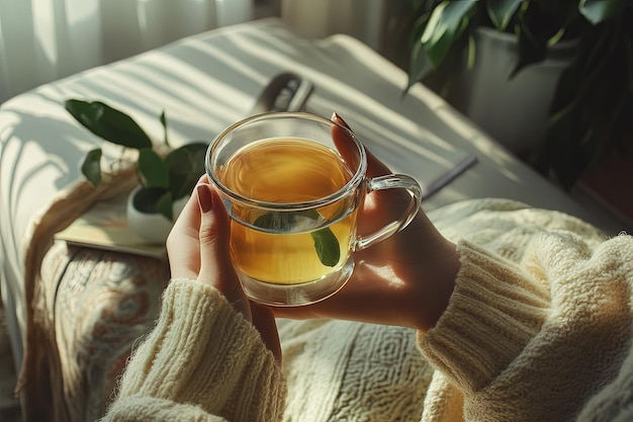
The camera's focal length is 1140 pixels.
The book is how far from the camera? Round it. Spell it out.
Ninety-seven centimetres.

